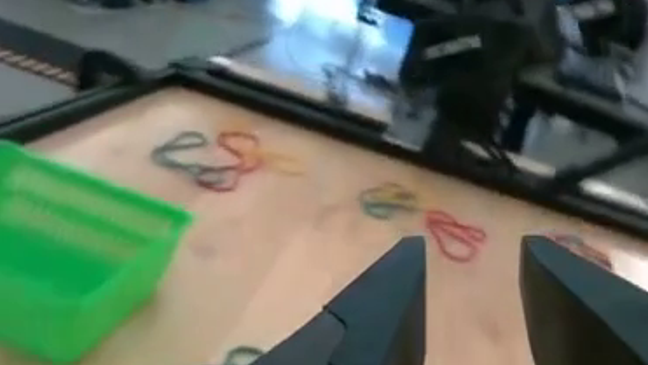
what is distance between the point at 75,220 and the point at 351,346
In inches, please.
Close to 15.4 inches.
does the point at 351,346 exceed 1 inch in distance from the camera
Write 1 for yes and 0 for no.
1
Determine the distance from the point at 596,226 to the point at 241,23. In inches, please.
Roughly 167.2 inches in a straight line.
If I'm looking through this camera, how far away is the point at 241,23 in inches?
Close to 181.2 inches.
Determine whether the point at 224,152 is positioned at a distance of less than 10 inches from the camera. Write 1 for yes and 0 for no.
0
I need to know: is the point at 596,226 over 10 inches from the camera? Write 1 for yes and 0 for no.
1
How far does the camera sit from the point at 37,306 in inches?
Close to 12.2 inches.
